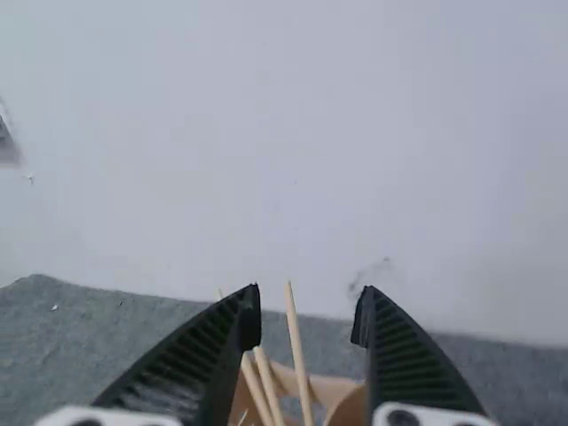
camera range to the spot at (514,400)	35.6cm
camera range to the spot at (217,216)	45.9cm
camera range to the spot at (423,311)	44.5cm
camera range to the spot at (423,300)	43.6cm
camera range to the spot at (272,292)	50.1cm
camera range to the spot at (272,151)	39.0cm
